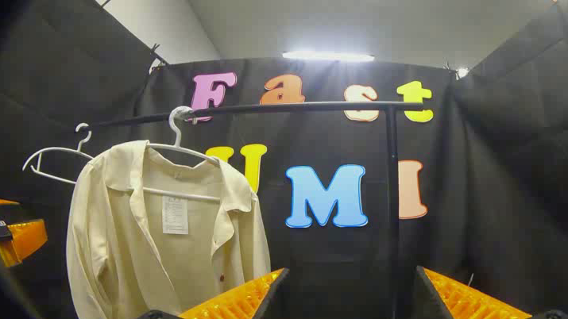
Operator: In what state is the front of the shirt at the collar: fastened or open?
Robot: Open at the collar
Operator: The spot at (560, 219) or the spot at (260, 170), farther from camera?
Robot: The spot at (260, 170)
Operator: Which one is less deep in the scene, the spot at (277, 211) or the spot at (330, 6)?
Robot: The spot at (277, 211)
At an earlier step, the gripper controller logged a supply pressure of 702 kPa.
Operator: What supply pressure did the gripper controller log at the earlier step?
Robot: 702 kPa
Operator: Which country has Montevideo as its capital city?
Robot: Montevideo is the capital city of Uruguay.
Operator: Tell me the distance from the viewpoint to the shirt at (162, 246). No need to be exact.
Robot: 43 centimeters
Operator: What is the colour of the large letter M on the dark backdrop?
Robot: The letter M is light blue.
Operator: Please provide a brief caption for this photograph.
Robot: Garment rack before a lettered black backdrop
